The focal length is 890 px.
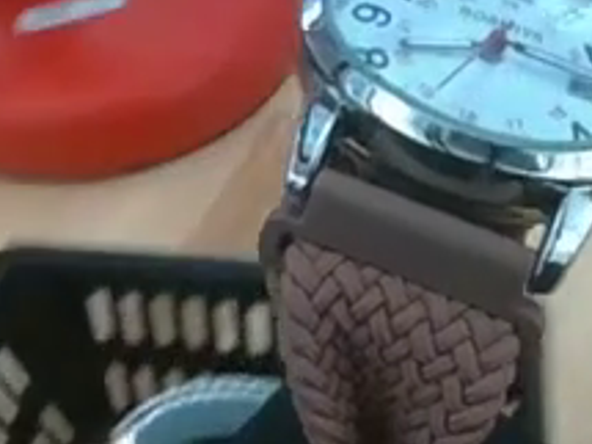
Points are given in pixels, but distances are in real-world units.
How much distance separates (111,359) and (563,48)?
0.476 ft

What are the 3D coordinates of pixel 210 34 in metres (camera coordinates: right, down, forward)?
(-0.026, -0.057, 0.272)

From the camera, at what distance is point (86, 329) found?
193 millimetres

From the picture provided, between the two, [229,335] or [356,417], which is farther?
[229,335]

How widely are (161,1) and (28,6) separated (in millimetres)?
42

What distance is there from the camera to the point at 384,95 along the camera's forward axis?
0.229 feet

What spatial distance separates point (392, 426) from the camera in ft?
0.246

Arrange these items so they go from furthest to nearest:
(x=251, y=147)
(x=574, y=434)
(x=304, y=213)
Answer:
(x=251, y=147) → (x=574, y=434) → (x=304, y=213)

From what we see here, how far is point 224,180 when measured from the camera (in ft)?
0.883

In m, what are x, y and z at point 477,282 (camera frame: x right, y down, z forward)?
(0.014, 0.005, 0.070)

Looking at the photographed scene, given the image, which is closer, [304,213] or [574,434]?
[304,213]

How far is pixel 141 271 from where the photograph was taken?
18.3cm

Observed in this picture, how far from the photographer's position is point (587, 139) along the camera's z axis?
69 mm

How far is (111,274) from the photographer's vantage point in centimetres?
18.4

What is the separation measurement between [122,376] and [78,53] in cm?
11.2

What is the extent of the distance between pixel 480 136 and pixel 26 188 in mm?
224

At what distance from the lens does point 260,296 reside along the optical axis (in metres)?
0.182

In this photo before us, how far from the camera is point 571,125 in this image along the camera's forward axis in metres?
0.070

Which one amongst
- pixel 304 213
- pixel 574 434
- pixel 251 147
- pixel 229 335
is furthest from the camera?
pixel 251 147

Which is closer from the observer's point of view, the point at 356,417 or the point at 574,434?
the point at 356,417

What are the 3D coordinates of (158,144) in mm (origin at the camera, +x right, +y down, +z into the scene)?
(-41, -23, 269)
